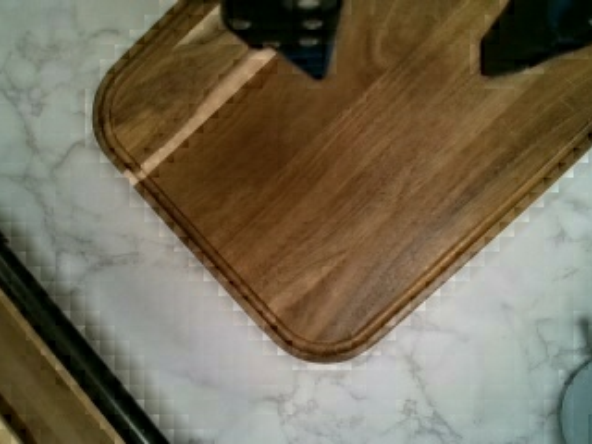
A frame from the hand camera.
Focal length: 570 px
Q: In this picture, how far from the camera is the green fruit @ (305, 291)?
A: can't see any green fruit
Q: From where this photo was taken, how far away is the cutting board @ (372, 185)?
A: 44.6 cm
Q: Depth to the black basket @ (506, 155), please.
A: not in the image
